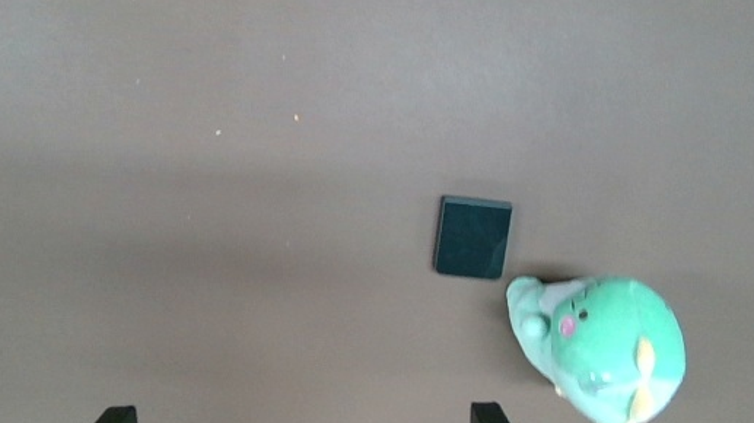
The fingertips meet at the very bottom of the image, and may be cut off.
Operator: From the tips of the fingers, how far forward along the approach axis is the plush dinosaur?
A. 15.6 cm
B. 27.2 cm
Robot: B
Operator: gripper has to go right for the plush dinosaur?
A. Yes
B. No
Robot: A
